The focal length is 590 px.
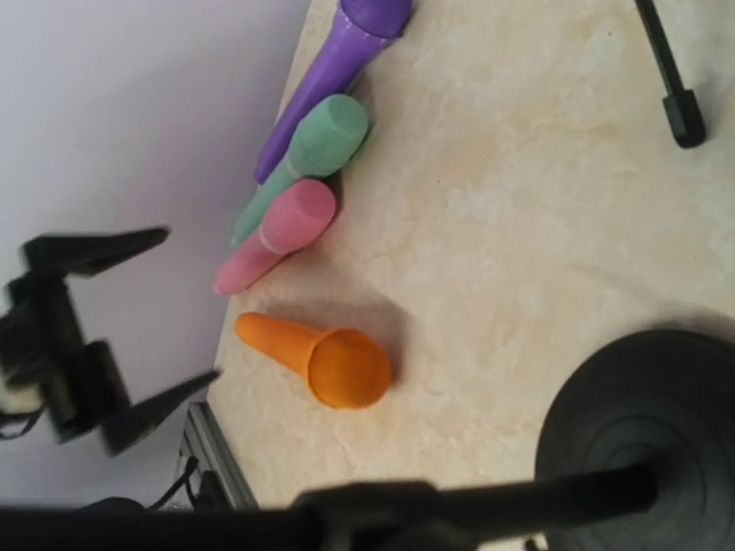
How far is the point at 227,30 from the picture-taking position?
0.58m

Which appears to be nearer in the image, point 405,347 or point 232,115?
point 405,347

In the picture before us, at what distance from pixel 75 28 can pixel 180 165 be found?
0.18 metres

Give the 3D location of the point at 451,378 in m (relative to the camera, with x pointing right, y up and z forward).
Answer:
(0.048, -0.054, 0.308)

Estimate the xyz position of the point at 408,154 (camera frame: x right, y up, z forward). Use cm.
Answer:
(3.0, 7.9, 37.4)

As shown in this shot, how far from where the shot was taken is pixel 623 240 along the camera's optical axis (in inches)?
9.03

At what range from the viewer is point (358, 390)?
0.33 metres

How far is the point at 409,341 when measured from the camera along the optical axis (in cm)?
34.4

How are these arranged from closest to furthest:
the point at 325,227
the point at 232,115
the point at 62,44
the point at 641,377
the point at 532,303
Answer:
the point at 641,377, the point at 532,303, the point at 325,227, the point at 62,44, the point at 232,115

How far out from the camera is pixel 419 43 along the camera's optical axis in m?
0.38

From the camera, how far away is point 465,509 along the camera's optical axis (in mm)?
130

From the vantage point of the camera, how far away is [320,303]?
0.45 metres

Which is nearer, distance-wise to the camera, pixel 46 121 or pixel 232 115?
pixel 46 121

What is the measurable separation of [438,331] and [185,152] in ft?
1.32

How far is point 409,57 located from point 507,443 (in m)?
0.26

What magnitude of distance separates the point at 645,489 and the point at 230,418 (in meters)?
0.48

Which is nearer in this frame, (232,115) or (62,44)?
(62,44)

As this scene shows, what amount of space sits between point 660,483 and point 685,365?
39 mm

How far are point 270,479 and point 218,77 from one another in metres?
0.41

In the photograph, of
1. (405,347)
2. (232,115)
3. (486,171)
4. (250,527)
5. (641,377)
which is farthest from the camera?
(232,115)

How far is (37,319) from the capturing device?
320mm

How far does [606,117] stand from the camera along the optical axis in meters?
0.24

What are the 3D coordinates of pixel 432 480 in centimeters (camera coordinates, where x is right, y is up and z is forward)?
(3.8, -11.1, 30.8)
